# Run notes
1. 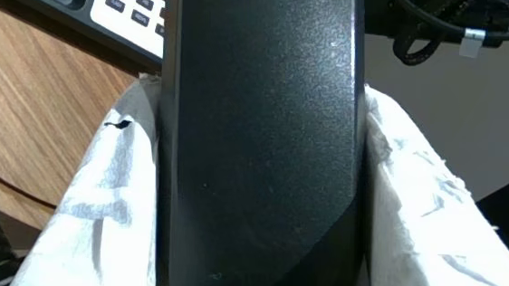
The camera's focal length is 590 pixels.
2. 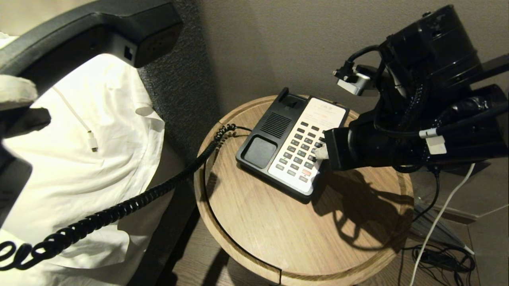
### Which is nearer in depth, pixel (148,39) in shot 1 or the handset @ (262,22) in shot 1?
Pretty sure it's the handset @ (262,22) in shot 1.

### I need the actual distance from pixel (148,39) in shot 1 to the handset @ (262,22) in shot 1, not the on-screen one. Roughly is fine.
Close to 13 inches.

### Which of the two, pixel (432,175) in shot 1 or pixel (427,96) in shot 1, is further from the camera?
I think pixel (427,96) in shot 1.

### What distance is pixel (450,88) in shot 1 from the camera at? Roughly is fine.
41 inches.

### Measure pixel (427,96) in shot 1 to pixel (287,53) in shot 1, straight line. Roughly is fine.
My estimate is 40 inches.

